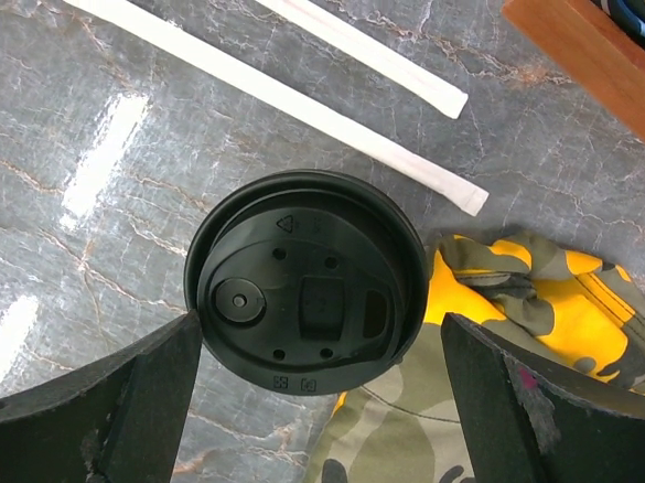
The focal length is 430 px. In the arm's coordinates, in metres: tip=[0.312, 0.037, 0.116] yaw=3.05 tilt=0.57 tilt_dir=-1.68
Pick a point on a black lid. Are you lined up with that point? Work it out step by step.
Black lid: pixel (304, 275)
Spot straight below the gripper: (320, 322)
Error right in the picture ≈ -0.006 m
Error up in the picture ≈ 0.018 m
Picture right, in the arm's axes = (cos(yaw), sin(yaw)) = (cos(3.05), sin(3.05)) = (-0.996, 0.091)
Picture up, in the arm's axes = (-sin(yaw), cos(yaw)) = (-0.091, -0.996)
Move = error right × picture right + error up × picture up = -0.006 × (-0.996, 0.091) + 0.018 × (-0.091, -0.996) = (0.004, -0.018) m
Goal = tip + move = (0.312, 0.037) + (0.004, -0.018) = (0.316, 0.019) m
Length of the move = √(0.004² + (-0.018)²) = 0.018 m
Lined up (within 0.02 m)? 0.018 < 0.02, so yes
